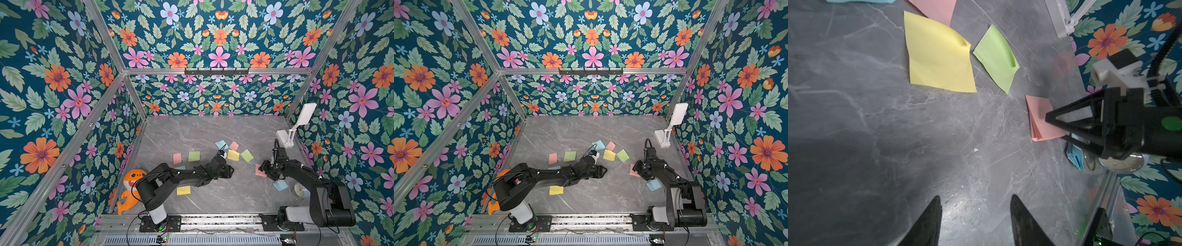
fingertips to the loose yellow page near (937, 56), forward component along the gripper's pointing direction only?
about 10.4 cm
For the fingers to point straight at the loose yellow page near (937, 56), how much horizontal and vertical travel is needed?
left 4.5 cm, then up 8.2 cm
